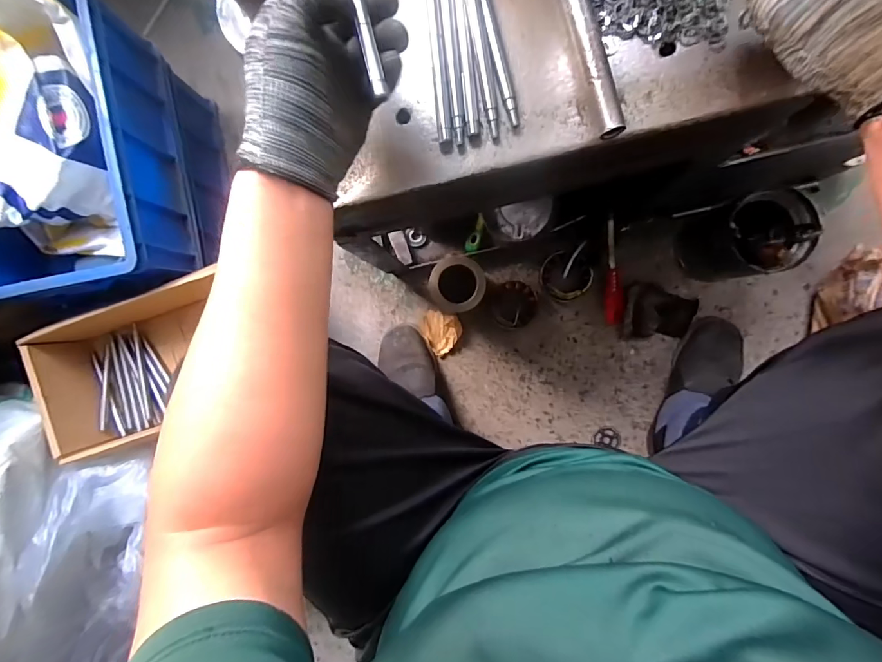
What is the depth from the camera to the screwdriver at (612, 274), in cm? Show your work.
Opposite edges: (612, 214), (611, 326)
Real size parallel to the image plane ≈ 19.9 cm
Apparent size = √((612 − 611)² + (326 − 214)²) = 112 px
Focal length ≈ 440 px
Depth = focal length × real size ÷ apparent size = 440 × 19.9 ÷ 112 = 78.2 cm
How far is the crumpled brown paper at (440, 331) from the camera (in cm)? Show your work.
Opposite edges: (427, 310), (451, 350)
Real size parallel to the image plane ≈ 8.7 cm
Apparent size = √((451 − 427)² + (350 − 310)²) = 47 px
Depth = focal length × real size ÷ apparent size = 440 × 8.7 ÷ 47 = 81.4 cm
